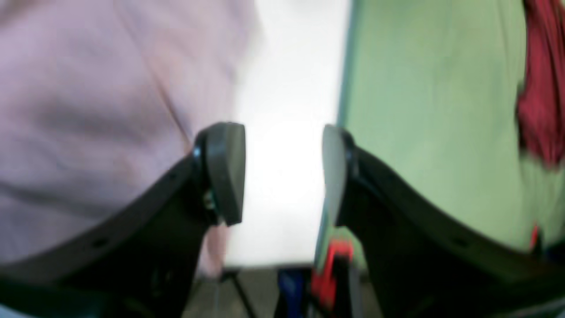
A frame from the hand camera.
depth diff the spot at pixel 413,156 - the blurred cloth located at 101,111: 5.3 inches
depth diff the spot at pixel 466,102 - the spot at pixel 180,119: 6.0 inches
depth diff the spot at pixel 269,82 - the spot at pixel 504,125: -7.1 inches
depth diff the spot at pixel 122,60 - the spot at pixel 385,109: -4.1 inches
